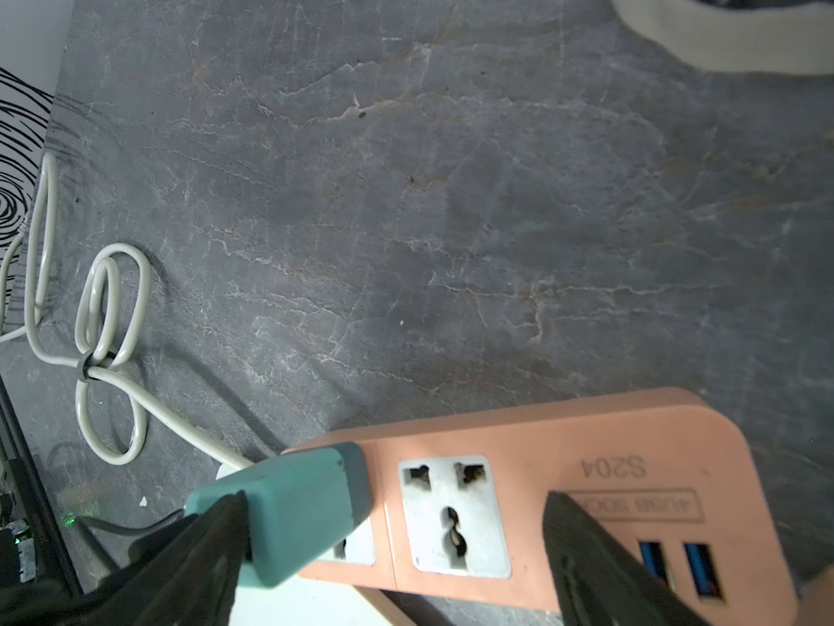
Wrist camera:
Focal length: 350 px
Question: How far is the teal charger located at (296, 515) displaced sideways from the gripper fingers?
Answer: Left: 3.0 centimeters

